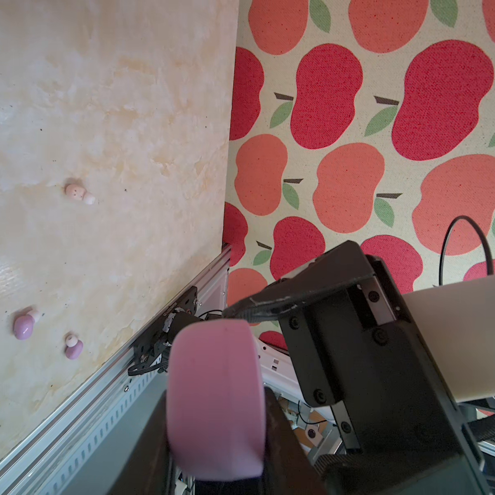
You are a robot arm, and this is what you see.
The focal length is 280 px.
(1) To line the hand up with the pink case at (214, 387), how far left or right, and how far up or down?
Solution: Left: 0.1 centimeters and up: 2.4 centimeters.
